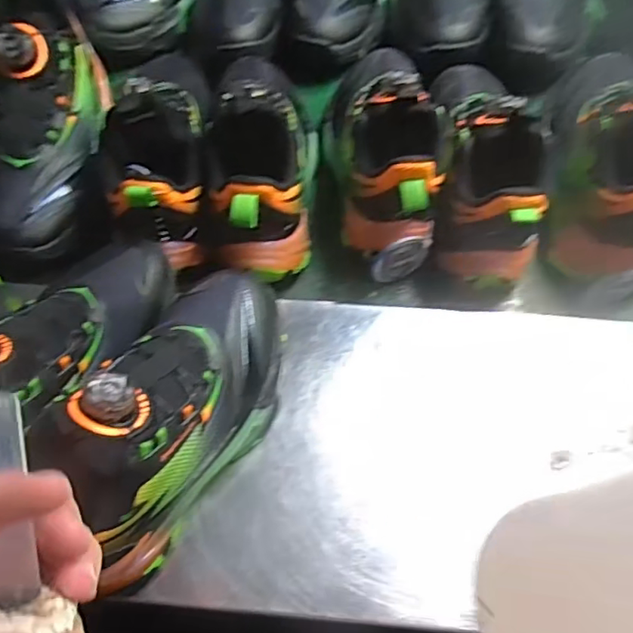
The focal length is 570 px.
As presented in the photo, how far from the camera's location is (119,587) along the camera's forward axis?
31.4 cm

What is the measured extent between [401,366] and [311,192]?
0.692 feet

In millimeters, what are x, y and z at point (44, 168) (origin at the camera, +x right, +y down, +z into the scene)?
(-237, -122, 506)

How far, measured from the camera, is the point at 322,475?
1.278ft

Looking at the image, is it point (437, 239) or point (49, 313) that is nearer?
point (49, 313)

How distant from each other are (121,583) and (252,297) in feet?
0.67

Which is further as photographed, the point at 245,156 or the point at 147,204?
the point at 245,156

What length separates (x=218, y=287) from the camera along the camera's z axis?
409 mm

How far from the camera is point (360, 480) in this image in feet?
1.28

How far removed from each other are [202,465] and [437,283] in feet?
0.89

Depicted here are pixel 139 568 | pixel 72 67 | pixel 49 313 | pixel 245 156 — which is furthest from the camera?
pixel 72 67

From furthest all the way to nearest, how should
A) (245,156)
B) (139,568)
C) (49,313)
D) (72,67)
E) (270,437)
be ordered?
(72,67), (245,156), (270,437), (49,313), (139,568)

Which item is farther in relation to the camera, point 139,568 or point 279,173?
point 279,173

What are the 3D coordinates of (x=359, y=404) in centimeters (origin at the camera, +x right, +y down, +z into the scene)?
(3.1, 7.0, 42.3)

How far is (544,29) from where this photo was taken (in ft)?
1.98

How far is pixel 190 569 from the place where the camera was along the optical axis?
1.153 ft

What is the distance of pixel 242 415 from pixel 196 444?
4.5 centimetres

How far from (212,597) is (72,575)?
0.19 m

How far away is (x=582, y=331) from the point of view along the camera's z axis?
467mm

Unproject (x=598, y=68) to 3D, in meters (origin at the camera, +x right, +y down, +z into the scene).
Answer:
(0.258, -0.220, 0.591)

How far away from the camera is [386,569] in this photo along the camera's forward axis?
36.1 centimetres

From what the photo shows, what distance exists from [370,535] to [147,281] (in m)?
0.23

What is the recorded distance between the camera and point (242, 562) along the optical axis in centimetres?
35.2
